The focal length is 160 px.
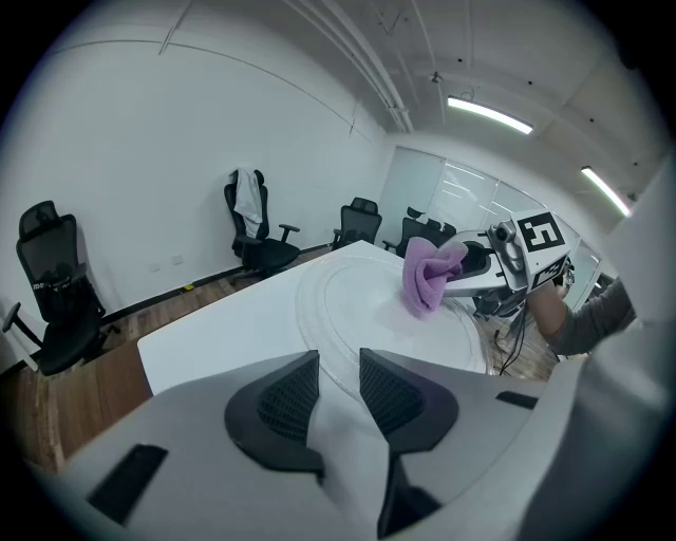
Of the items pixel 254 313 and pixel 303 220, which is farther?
pixel 303 220

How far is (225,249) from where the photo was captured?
4.830 ft

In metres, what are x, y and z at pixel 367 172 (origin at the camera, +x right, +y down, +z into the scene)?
(0.573, -1.923, 2.727)

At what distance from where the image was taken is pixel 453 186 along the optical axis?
96.50 inches

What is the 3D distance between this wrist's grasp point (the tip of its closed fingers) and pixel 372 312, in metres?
0.075

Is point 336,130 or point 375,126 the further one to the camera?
point 375,126

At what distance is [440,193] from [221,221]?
3.586 meters

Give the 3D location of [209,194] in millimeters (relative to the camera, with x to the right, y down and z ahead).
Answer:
(-1116, -689, 1098)

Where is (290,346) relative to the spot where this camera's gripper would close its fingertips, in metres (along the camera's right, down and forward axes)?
(-0.046, 0.006, 0.012)

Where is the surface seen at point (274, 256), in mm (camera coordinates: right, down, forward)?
(-585, -159, 1423)

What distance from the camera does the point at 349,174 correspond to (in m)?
2.391

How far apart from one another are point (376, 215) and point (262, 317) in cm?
195.8

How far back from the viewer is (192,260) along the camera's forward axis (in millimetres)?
1231

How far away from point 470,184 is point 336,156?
2.544 metres

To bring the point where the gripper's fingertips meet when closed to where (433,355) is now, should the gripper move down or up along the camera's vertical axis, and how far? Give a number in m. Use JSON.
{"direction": "down", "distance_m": 0.033}

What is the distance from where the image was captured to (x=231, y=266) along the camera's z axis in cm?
161.8

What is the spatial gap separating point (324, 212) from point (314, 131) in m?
1.153

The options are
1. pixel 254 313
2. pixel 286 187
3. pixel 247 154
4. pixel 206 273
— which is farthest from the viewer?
pixel 286 187

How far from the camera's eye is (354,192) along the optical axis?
8.901 ft

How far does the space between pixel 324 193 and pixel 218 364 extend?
2.453 meters

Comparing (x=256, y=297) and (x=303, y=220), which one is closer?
(x=256, y=297)

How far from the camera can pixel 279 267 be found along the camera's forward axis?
1.391 m

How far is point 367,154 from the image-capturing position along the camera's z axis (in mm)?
2488

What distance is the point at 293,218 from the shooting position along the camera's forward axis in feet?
6.526

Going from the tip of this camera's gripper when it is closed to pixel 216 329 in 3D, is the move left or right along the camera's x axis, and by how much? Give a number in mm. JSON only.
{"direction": "left", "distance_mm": 110}

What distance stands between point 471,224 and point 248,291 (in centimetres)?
367.8

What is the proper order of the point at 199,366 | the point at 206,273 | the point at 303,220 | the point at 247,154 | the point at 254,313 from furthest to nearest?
the point at 303,220 > the point at 206,273 > the point at 247,154 > the point at 254,313 > the point at 199,366
